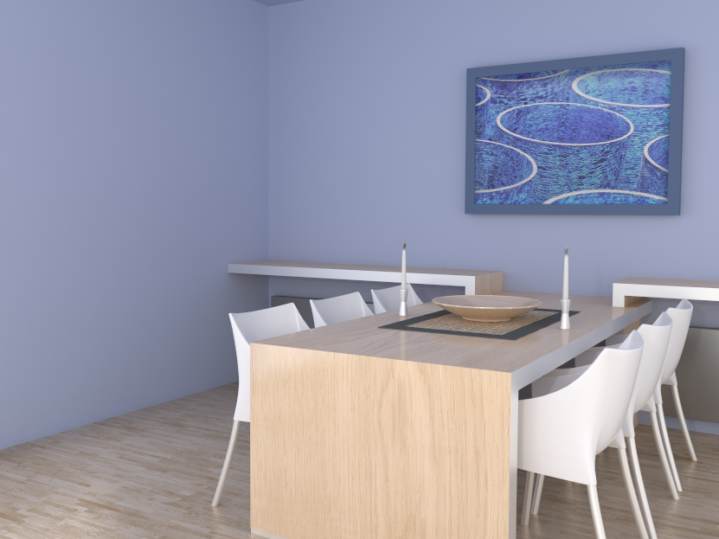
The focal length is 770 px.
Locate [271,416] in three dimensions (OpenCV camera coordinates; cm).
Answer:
(-32, 53, 280)

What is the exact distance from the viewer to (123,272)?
14.8ft

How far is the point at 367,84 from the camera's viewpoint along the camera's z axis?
5.18 metres

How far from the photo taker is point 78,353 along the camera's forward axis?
4256mm

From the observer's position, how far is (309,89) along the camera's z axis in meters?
5.42

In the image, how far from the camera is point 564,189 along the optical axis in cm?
447

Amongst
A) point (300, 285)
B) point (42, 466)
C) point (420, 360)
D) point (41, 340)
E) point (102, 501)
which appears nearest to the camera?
point (420, 360)

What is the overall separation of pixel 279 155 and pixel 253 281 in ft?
3.09

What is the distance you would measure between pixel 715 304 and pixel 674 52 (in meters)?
1.39

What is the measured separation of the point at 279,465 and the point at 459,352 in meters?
0.78

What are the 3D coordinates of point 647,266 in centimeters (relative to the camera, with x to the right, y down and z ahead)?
(163, -2, 433)

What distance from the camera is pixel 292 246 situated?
18.3 feet

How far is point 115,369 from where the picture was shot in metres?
4.49

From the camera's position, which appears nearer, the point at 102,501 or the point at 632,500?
the point at 632,500

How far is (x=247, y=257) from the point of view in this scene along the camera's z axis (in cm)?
548

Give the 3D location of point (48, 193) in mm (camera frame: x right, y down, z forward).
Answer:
(-1638, -402, 4041)

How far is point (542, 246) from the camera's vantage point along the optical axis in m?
4.63

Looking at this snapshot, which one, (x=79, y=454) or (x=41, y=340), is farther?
(x=41, y=340)

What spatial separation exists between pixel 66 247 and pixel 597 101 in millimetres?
3063

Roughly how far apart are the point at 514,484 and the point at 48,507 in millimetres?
1914

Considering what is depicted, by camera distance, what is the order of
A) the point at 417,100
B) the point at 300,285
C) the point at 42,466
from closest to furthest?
the point at 42,466 < the point at 417,100 < the point at 300,285

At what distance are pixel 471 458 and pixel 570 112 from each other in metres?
2.66

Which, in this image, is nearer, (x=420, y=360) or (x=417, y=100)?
(x=420, y=360)
